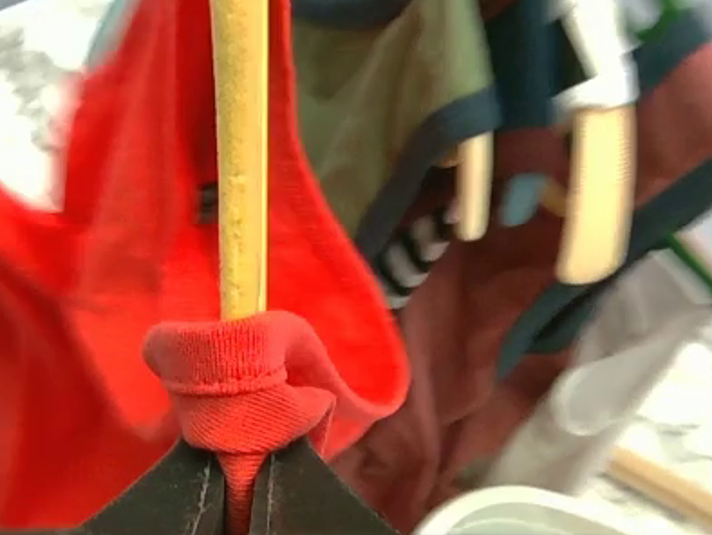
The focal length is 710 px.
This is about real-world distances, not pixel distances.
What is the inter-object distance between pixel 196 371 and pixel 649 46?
0.274m

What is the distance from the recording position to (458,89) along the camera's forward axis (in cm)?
28.8

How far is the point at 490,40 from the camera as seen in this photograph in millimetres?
293

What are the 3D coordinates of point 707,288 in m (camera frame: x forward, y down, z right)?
(0.343, 0.010, 0.161)

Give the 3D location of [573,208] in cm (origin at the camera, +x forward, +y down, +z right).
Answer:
(30.2, -2.4, 8.8)

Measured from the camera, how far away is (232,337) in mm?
94

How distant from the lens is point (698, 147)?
30.4 cm

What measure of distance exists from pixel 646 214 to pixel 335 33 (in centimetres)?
16.8

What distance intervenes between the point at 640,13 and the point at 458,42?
0.086 metres

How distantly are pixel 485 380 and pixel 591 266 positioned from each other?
6.39 inches

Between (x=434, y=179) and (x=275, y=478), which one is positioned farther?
(x=434, y=179)

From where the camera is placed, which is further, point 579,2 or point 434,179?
point 434,179

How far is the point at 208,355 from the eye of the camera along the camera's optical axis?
9.4 cm

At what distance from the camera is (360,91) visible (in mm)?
346

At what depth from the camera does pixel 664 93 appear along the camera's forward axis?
307mm

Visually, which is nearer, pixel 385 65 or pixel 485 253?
pixel 385 65

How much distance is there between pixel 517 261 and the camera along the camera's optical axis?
42.9cm

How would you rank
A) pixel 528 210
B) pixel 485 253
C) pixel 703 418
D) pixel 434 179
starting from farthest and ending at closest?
pixel 703 418 → pixel 485 253 → pixel 434 179 → pixel 528 210

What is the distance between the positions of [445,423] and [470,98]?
0.279 m

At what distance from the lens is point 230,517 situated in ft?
0.288

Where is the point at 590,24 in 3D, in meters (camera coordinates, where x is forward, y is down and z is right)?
(0.287, -0.093, 0.089)

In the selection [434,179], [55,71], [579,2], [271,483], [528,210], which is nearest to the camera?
[271,483]

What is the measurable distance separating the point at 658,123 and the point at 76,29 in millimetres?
764
